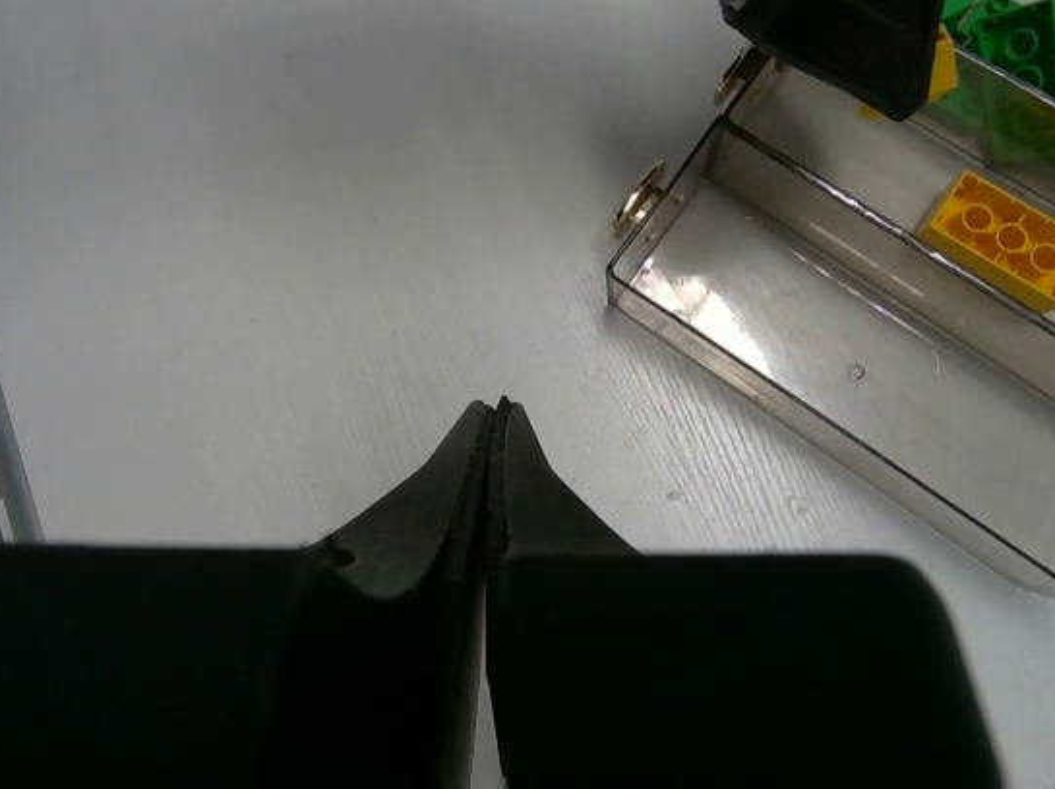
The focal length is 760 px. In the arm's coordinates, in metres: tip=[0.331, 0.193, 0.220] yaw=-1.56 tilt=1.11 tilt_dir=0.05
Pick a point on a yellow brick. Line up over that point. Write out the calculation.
Yellow brick: at (982, 227)
Where the gripper would land: (548, 471)
Gap right in the picture ~ 0.193 m
Gap up in the picture ~ 0.105 m
Picture right, in the arm's axes = (cos(yaw), sin(yaw)) = (cos(-1.56), sin(-1.56)) = (0.011, -1.000)
Picture up, in the arm's axes = (-sin(yaw), cos(yaw)) = (1.000, 0.011)
Move = gap right * picture right + gap up * picture up = 0.193 * (0.011, -1.000) + 0.105 * (1.000, 0.011) = (0.107, -0.192) m
New position = tip + move = (0.331, 0.193) + (0.107, -0.192) = (0.438, 0.001) m
Length of the move = sqrt(0.107**2 + (-0.192)**2) = 0.220 m
Already lined up (within 0.02 m)? 0.220 >= 0.02, so no
